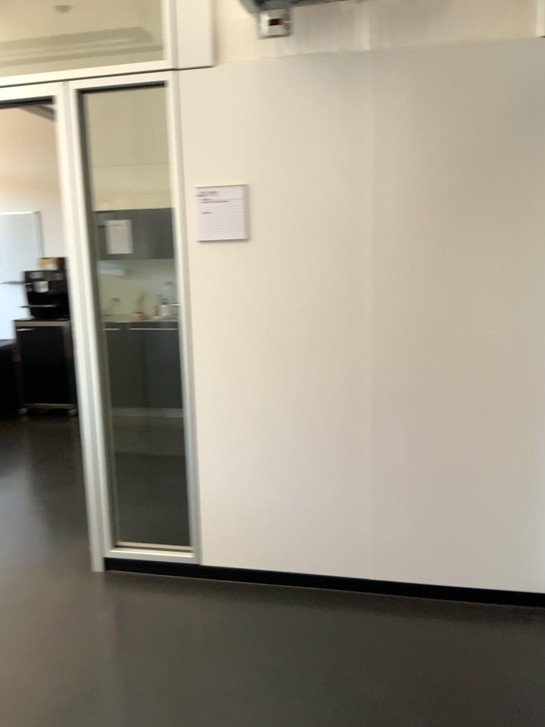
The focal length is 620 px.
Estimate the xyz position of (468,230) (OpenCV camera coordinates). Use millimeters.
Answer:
(727, -495, 2298)

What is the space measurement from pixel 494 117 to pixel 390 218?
0.50 meters

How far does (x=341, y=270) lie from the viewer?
2.43 metres

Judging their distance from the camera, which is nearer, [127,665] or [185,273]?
[127,665]

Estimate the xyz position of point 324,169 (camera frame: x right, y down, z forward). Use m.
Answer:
(0.20, -0.74, 2.37)

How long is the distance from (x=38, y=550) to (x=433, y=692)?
6.58 ft

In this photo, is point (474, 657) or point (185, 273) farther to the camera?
point (185, 273)

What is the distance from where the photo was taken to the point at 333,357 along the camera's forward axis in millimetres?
2492

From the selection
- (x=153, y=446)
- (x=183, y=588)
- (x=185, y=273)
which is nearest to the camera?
(x=185, y=273)

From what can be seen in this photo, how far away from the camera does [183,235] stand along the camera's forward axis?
2509 millimetres

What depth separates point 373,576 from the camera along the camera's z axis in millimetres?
2620

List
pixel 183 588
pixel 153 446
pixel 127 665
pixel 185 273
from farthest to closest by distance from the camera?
pixel 153 446 > pixel 183 588 > pixel 185 273 > pixel 127 665

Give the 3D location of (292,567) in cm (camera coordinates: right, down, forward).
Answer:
(9, 89, 269)

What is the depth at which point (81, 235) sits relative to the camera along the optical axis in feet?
8.44

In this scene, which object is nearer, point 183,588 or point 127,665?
point 127,665

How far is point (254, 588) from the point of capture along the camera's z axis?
8.78ft

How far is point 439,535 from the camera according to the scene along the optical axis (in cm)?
252

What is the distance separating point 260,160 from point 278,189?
130 mm

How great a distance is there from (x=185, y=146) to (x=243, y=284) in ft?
1.93

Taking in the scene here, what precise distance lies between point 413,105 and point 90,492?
2074 millimetres

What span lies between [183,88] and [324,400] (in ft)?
4.44

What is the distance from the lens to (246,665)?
85.9 inches

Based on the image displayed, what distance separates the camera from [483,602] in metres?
2.50
